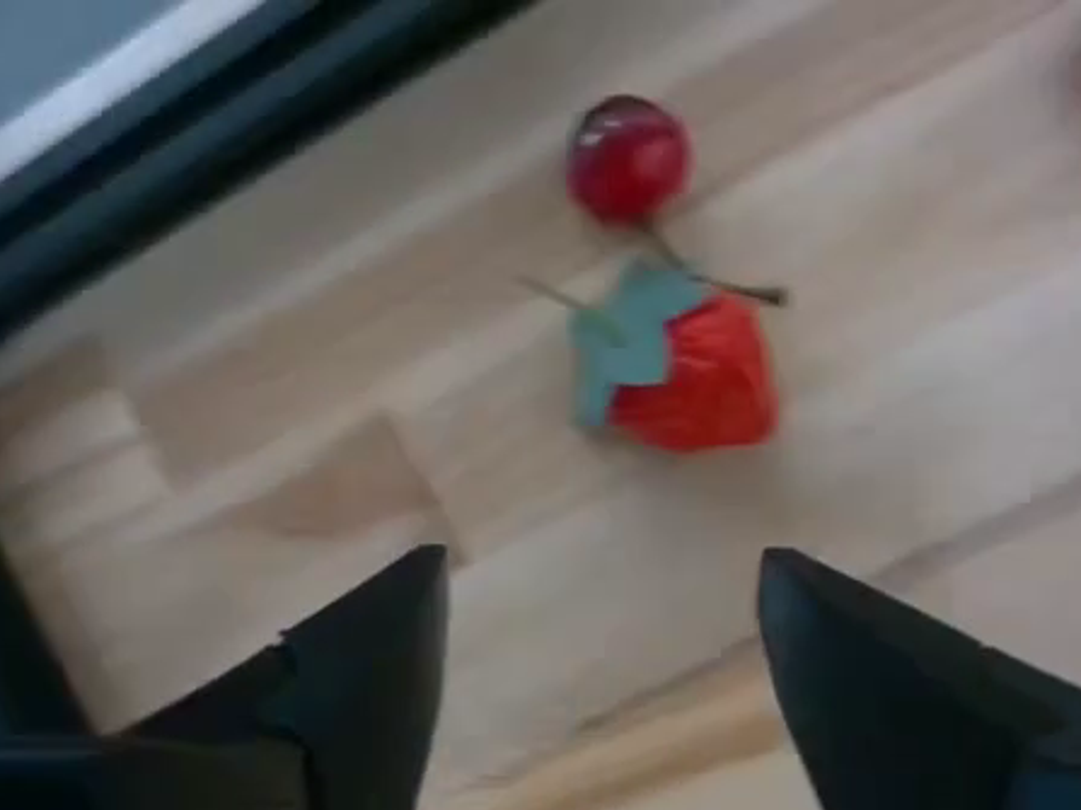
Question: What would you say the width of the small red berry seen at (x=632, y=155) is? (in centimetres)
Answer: Close to 2.3 centimeters.

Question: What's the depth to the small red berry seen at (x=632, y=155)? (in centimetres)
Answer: 14.4 centimeters, roughly.

